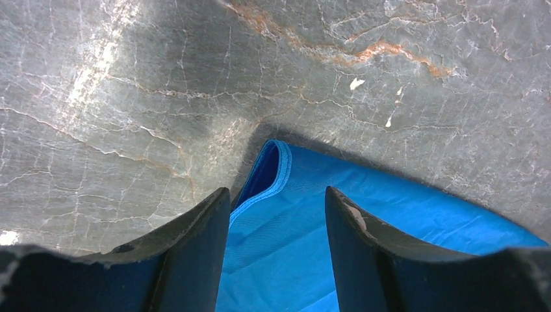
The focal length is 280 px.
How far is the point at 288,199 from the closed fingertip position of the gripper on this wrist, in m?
0.065

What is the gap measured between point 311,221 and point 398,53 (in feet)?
0.470

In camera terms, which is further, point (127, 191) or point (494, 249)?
point (494, 249)

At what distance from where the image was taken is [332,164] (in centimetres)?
20.5

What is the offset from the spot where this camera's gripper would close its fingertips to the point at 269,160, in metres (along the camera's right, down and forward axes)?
(-0.005, -0.016, 0.036)

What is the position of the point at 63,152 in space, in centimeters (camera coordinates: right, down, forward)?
(-11.6, -0.2, 14.9)

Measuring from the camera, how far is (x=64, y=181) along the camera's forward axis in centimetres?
15.8

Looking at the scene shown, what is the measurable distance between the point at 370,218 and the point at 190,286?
0.063m

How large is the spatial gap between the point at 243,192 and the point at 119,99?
95 mm

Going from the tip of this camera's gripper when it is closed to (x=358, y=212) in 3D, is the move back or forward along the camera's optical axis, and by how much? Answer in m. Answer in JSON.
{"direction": "back", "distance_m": 0.045}

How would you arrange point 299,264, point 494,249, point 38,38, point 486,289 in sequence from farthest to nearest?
point 494,249
point 299,264
point 38,38
point 486,289

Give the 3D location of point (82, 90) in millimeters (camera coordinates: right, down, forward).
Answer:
(-98, -33, 138)

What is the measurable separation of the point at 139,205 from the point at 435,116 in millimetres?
231

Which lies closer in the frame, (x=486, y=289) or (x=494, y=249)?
(x=486, y=289)

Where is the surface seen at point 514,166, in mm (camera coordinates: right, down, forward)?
(256, 11, 304)

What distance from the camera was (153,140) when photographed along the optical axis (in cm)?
16.2

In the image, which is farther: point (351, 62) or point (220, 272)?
point (351, 62)

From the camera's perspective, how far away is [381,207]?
25.4 cm

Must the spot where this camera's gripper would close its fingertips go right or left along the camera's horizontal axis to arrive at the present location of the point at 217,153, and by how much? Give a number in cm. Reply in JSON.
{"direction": "left", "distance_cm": 3.8}

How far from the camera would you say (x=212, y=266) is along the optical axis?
0.360 feet

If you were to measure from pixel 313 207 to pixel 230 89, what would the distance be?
118mm

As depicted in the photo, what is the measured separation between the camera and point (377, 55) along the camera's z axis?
18.0 cm

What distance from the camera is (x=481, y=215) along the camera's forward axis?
0.317 m

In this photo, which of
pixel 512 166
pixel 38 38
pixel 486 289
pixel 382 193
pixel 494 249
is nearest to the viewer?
pixel 486 289

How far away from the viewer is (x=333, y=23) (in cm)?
16.1

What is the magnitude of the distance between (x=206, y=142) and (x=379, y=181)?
0.144 metres

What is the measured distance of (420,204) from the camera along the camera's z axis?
10.60 inches
